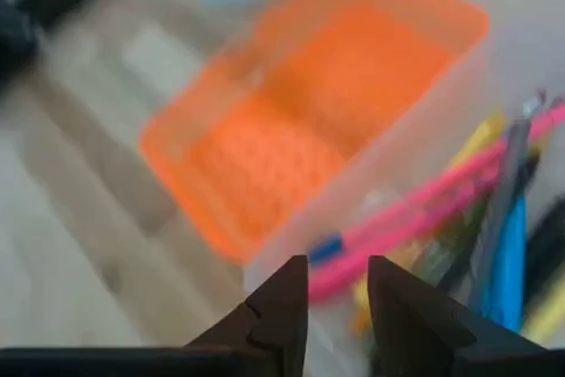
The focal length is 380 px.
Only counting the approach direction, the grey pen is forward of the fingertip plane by 0.073 m.
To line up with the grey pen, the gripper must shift right.
